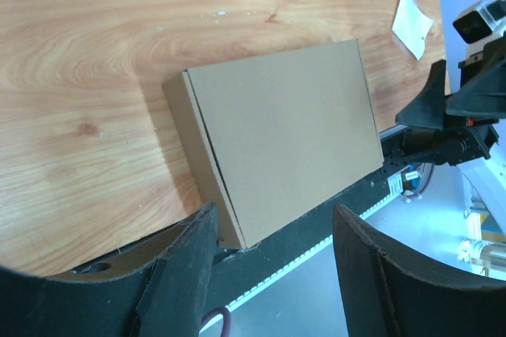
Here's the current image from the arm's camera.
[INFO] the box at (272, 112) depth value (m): 0.326
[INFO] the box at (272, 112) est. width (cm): 17.9
